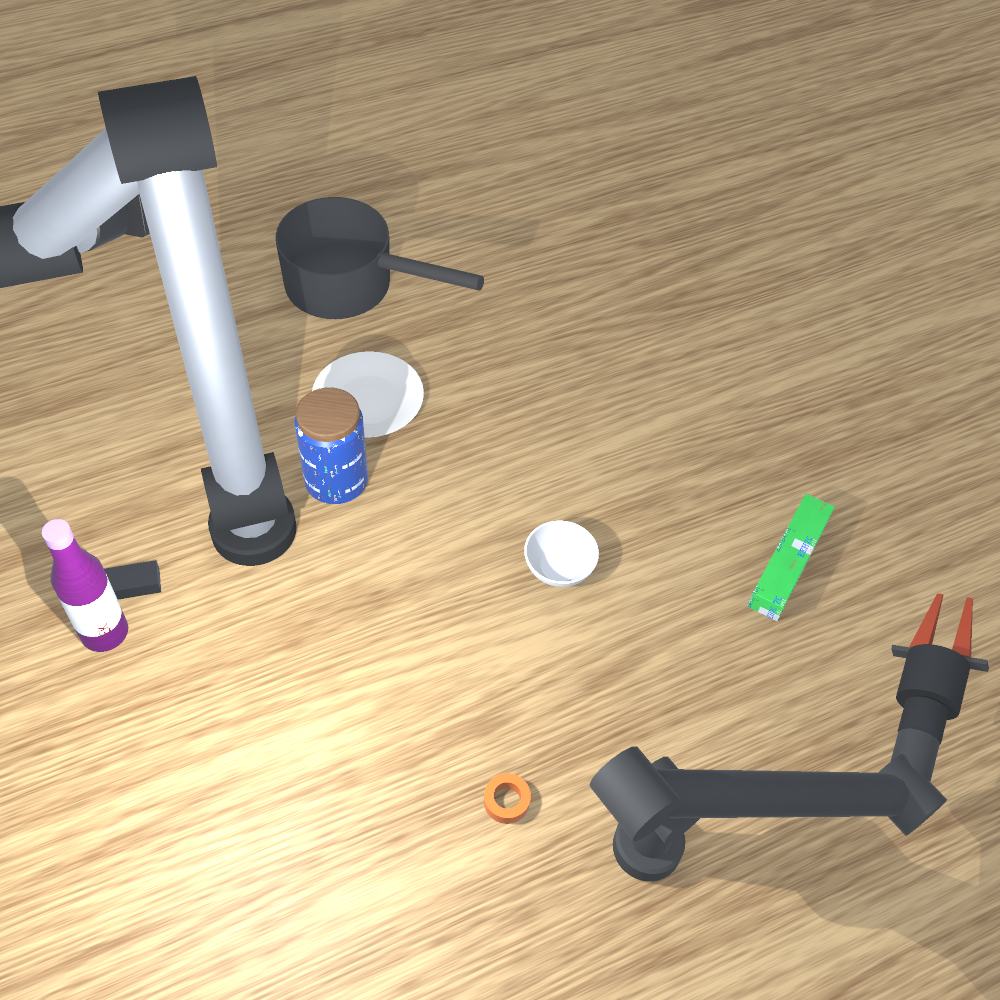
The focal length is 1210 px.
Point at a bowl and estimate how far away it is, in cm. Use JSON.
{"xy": [561, 553], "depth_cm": 161.3}
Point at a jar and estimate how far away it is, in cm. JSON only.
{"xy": [331, 445], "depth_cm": 153.8}
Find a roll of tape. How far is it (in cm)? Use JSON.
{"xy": [510, 784], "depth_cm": 141.6}
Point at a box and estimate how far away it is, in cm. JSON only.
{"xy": [790, 557], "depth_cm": 158.4}
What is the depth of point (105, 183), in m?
1.198
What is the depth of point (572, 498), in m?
1.670
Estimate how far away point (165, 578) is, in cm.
157.3
